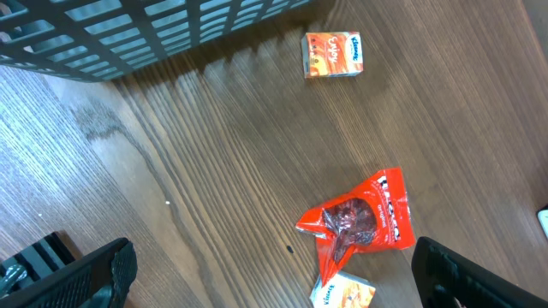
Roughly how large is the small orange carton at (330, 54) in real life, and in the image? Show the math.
Physical size ≈ 7.6 cm
Edges: (303, 55), (361, 53)
Size in the image = √((361 − 303)² + (55 − 53)²) = 58 px
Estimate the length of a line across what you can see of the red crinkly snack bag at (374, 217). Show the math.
Physical size ≈ 13.6 cm
Edges: (317, 244), (407, 203)
Size in the image = √((407 − 317)² + (244 − 203)²) = 99 px
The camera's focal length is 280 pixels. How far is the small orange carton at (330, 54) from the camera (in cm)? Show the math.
Depth = focal length × physical size ÷ size in the image = 280 × 7.6 ÷ 58 = 36.7 cm
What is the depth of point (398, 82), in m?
0.398
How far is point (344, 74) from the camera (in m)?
0.365
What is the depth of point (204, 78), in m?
0.343
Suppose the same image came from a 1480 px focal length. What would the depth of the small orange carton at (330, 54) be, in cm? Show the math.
Depth = focal length × physical size ÷ size in the image = 1480 × 7.6 ÷ 58 = 193.9 cm
